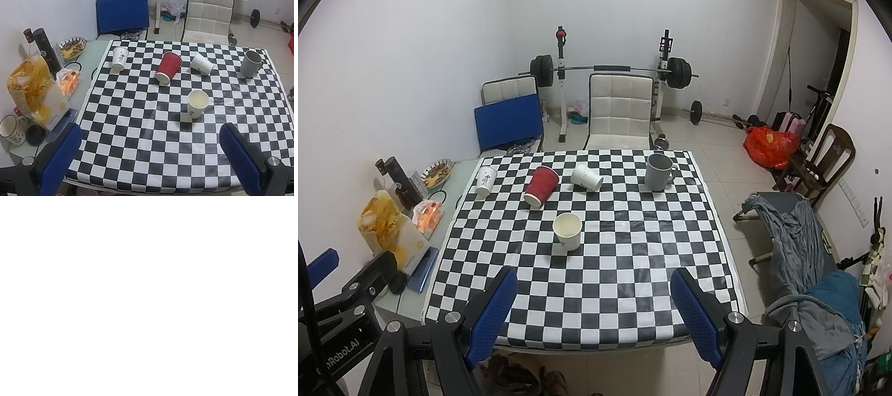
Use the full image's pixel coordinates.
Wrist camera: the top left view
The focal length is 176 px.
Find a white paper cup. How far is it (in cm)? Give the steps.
Position in the image: (202, 64)
Edge pixels: (192, 59), (211, 70)
Size in pixels = sqrt((211 - 192)^2 + (70 - 59)^2) = 22 px
Real size ≈ 9.3 cm
Distance = focal length * real size / size in pixels = 176 * 9.3 / 22 = 74.4 cm
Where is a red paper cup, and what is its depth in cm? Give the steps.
Position in the image: (168, 65)
Edge pixels: (161, 84), (175, 53)
Size in pixels = sqrt((175 - 161)^2 + (84 - 53)^2) = 34 px
Real size ≈ 13.8 cm
Distance = focal length * real size / size in pixels = 176 * 13.8 / 34 = 71.4 cm
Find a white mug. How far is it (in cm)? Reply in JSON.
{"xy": [10, 129], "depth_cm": 47.2}
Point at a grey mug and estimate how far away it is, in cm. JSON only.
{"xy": [251, 64], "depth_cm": 67.6}
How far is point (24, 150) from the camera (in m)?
0.489
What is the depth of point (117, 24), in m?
1.485
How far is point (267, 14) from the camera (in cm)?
239.5
